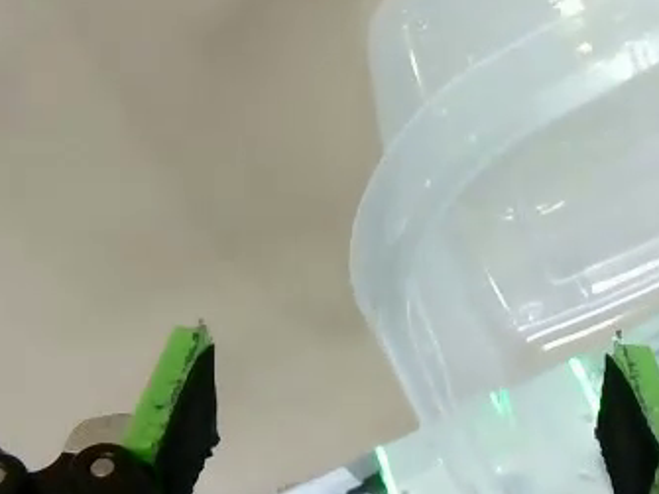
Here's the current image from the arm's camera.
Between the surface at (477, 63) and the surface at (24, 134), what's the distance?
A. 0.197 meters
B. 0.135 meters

B

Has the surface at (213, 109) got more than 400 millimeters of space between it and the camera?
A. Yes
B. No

B

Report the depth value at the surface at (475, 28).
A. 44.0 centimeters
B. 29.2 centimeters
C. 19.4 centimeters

C

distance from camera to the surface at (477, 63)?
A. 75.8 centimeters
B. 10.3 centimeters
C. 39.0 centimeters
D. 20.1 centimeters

D

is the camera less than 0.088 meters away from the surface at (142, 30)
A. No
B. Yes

A

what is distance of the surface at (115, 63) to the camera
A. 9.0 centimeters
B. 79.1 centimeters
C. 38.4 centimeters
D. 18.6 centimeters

D

